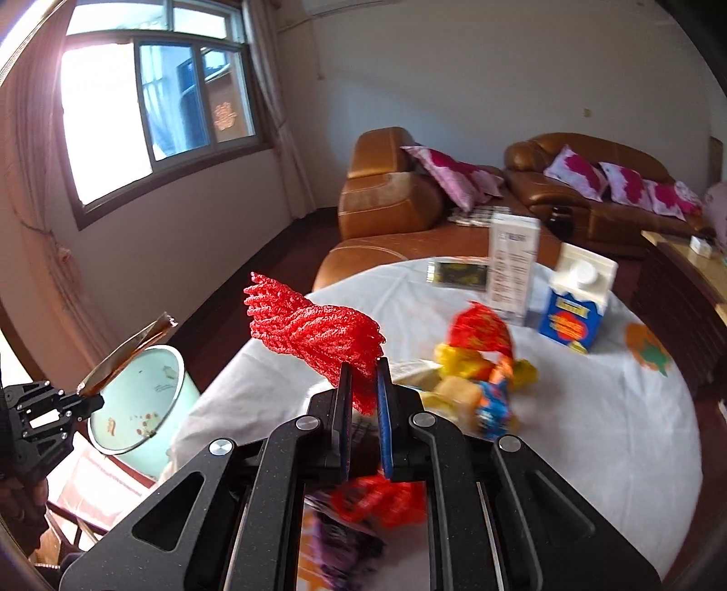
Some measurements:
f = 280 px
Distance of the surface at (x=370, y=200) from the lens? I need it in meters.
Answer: ~1.19 meters
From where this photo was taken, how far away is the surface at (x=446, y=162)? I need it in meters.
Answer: ~1.33 meters
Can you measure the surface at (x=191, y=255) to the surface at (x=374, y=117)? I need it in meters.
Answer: ~1.97 meters
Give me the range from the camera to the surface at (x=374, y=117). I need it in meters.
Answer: ~2.20 meters
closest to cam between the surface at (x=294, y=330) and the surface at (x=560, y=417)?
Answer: the surface at (x=294, y=330)
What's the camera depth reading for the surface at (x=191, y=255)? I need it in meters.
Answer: ~1.45 meters
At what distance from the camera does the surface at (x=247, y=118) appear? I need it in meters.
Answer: ~1.95 meters
